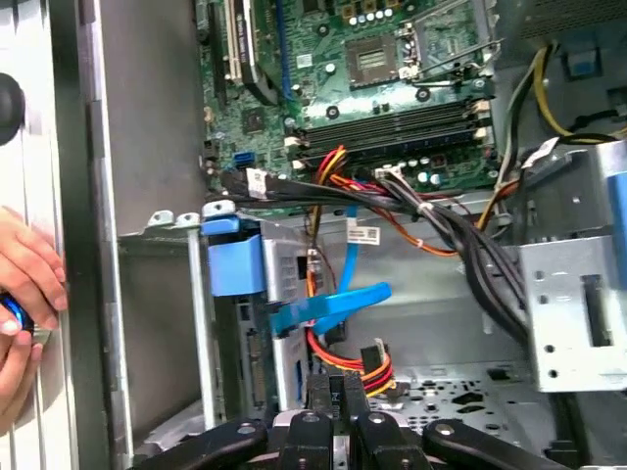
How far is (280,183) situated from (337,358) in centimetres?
11.9

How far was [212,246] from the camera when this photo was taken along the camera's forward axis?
0.198 m

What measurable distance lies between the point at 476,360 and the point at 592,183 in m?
0.193

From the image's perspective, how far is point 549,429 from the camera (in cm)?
19.5

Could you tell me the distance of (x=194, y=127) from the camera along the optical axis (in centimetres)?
34.0

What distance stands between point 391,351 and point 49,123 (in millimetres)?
432

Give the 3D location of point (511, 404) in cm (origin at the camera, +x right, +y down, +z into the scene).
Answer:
(12.0, 9.9, 23.1)

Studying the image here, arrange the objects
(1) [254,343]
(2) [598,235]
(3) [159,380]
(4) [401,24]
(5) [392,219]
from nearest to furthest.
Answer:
(2) [598,235], (1) [254,343], (3) [159,380], (5) [392,219], (4) [401,24]

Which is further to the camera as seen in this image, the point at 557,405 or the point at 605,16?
the point at 605,16

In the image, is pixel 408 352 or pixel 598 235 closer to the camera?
pixel 598 235

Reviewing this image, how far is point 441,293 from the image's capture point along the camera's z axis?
32.0cm

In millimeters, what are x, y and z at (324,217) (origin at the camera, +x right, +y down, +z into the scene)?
(11, -18, 338)

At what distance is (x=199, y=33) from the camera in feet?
1.176

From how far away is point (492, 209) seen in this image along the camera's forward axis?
0.281 metres

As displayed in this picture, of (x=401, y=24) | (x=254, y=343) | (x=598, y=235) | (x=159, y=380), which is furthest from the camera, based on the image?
(x=401, y=24)

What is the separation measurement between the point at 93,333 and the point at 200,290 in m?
0.056

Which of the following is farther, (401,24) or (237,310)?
(401,24)

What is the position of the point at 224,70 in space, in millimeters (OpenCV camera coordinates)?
(-79, -153, 353)

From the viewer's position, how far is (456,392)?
0.921 ft

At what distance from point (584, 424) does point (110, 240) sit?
24.1 centimetres

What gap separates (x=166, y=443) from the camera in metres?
0.202

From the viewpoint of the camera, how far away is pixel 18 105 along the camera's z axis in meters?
0.432

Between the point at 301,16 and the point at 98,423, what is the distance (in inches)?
13.39
